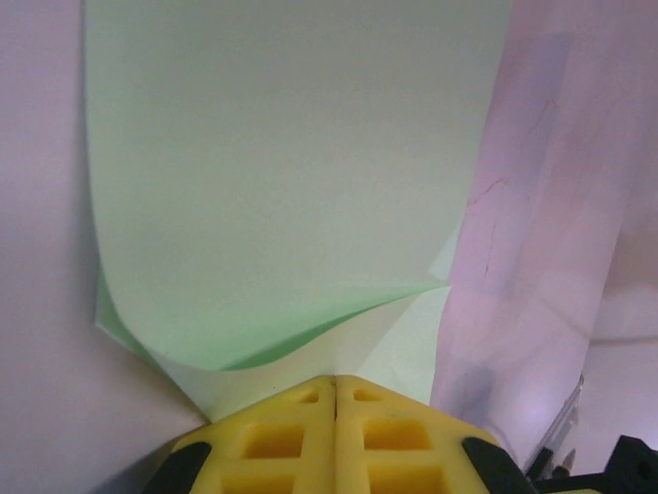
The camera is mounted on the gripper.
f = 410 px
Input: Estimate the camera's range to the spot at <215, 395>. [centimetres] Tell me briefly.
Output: In camera coordinates, the spot at <215, 395> has a depth of 6.8cm.
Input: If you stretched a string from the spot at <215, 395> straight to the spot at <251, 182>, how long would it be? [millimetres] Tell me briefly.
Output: The spot at <215, 395> and the spot at <251, 182> sit about 36mm from each other.
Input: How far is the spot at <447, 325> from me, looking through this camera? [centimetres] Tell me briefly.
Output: From the viewpoint of this photo, the spot at <447, 325> is 14.2cm away.
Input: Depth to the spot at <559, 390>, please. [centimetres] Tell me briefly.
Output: The camera sees the spot at <559, 390> at a depth of 41.2cm.
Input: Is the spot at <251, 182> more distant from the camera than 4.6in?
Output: No
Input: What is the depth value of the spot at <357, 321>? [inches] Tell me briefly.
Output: Looking through the camera, the spot at <357, 321> is about 3.8in away.
